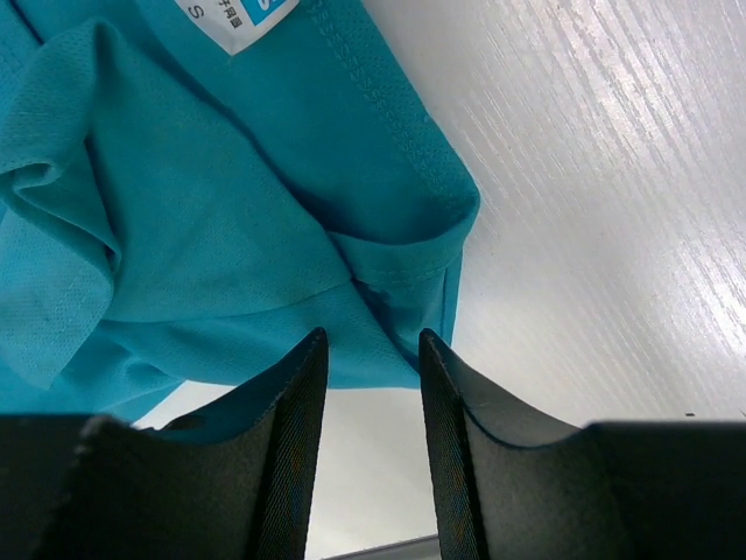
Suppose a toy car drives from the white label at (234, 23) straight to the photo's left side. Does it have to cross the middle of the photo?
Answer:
No
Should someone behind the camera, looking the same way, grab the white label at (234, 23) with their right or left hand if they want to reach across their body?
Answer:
Right
